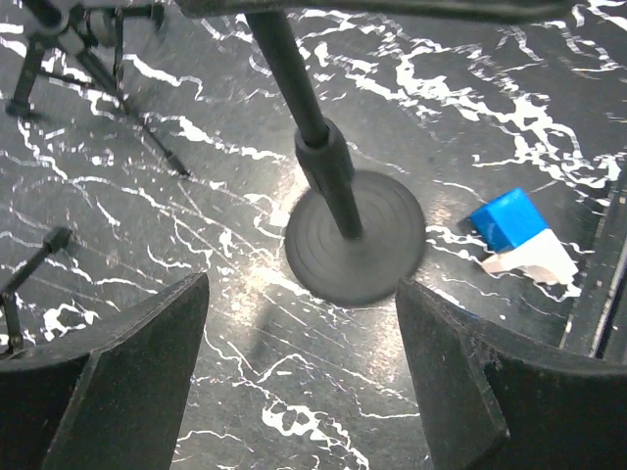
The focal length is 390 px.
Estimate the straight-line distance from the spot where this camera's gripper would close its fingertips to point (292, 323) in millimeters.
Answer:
168

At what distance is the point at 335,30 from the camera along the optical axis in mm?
350

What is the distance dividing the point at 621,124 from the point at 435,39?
0.608ft

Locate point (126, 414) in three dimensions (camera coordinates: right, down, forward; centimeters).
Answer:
(-3.9, 3.9, 8.3)

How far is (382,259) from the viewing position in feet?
1.018

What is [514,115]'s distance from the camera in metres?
0.342

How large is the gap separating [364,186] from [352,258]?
0.062 metres

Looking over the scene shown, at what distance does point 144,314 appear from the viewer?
0.100m

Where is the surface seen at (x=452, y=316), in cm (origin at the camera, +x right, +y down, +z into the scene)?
(3.8, 2.1, 10.1)

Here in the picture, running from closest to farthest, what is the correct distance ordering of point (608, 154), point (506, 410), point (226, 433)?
point (506, 410) < point (226, 433) < point (608, 154)

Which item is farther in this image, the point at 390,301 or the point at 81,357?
the point at 390,301

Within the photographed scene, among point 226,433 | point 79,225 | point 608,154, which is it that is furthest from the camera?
point 608,154

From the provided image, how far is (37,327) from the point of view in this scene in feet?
0.996

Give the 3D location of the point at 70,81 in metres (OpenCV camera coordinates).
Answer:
(-0.190, -0.126, 0.305)

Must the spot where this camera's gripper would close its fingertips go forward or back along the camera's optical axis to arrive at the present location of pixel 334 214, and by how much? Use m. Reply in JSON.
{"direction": "forward", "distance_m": 0.095}

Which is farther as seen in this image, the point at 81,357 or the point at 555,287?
the point at 555,287

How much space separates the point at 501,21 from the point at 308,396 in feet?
0.941

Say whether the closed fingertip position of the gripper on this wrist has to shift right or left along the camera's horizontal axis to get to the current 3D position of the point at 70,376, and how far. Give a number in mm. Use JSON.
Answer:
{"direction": "left", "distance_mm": 37}

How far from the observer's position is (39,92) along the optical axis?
1.097 ft

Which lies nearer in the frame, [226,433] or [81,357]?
[81,357]

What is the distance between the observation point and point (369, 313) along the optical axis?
312 millimetres

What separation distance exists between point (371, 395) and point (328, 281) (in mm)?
96

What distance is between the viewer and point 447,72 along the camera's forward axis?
1.138 feet

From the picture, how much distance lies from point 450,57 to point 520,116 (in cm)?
8.3

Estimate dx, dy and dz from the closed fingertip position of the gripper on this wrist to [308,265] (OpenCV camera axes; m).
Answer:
(0.003, 0.004, 0.161)

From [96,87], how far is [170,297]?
0.306 m

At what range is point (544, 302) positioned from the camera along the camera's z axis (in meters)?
0.318
